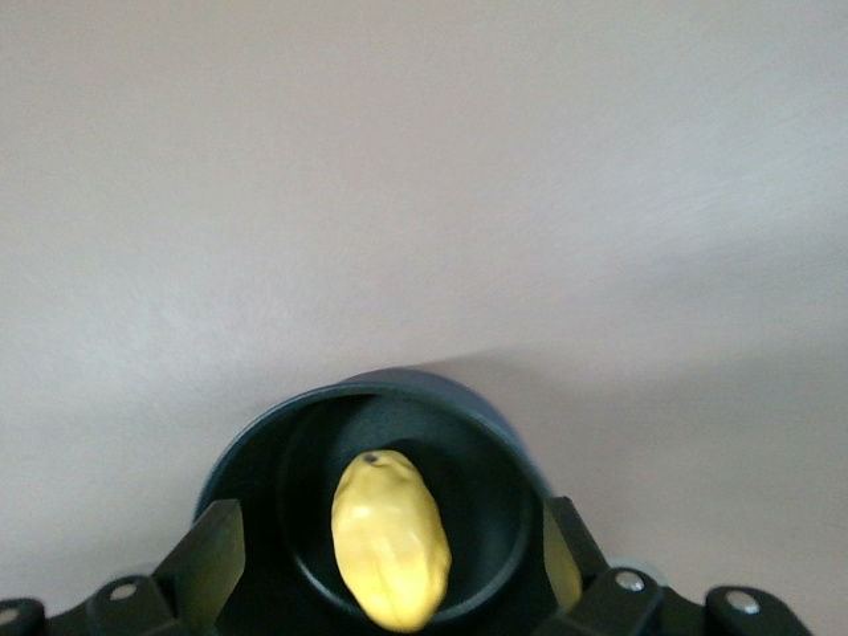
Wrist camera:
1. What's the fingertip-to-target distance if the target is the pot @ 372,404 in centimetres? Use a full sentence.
Right now, the pot @ 372,404 is 14.2 cm from the gripper tips.
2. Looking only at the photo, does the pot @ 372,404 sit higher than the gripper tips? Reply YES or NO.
YES.
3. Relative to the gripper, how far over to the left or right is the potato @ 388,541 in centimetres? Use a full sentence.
Relative to the jaws, the side-to-side position of the potato @ 388,541 is 0.7 cm left.
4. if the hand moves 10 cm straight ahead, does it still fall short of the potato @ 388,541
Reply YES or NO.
NO
